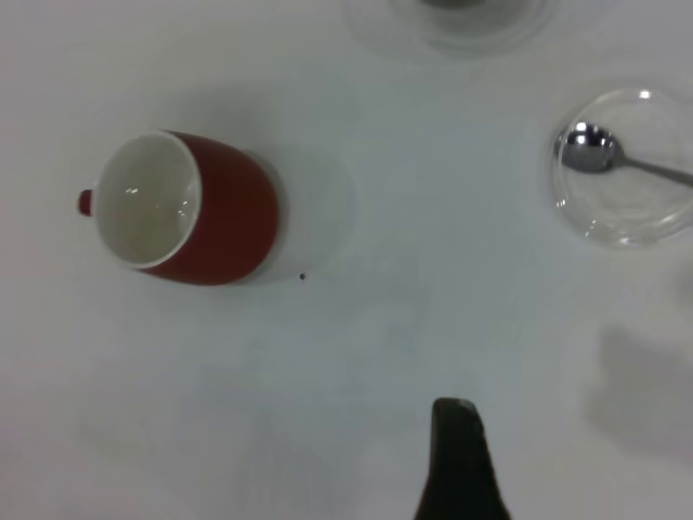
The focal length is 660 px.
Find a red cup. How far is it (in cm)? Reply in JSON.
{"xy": [181, 205], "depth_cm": 42.2}
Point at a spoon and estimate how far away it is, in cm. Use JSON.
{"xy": [592, 151], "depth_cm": 37.3}
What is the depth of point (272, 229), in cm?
43.4
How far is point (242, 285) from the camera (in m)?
0.46
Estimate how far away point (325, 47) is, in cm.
44.8
